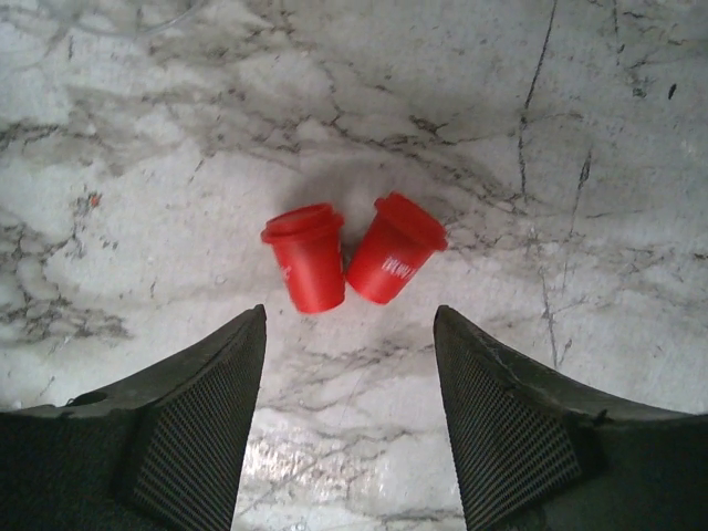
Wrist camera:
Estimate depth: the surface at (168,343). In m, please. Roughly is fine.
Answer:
Looks like 0.22 m.
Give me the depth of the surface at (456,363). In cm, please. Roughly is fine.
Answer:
Somewhere near 12 cm.
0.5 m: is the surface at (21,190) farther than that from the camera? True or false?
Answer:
False
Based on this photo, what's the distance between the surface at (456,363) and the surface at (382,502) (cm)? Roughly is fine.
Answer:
Estimated: 15 cm.
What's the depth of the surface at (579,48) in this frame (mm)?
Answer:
I'd say 193 mm.
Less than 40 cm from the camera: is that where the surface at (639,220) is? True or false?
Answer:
True
